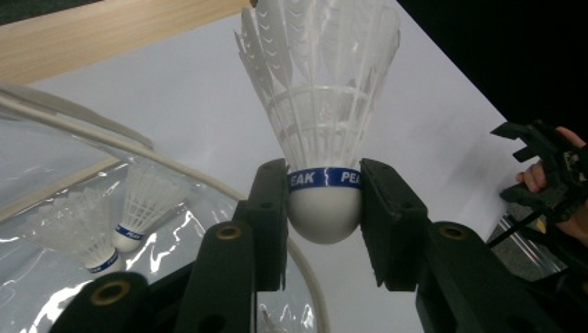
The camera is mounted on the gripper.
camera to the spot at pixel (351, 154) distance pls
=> 9.6 cm
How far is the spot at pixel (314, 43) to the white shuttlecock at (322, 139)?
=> 2.9 cm
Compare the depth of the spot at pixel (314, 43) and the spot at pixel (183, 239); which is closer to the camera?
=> the spot at pixel (314, 43)
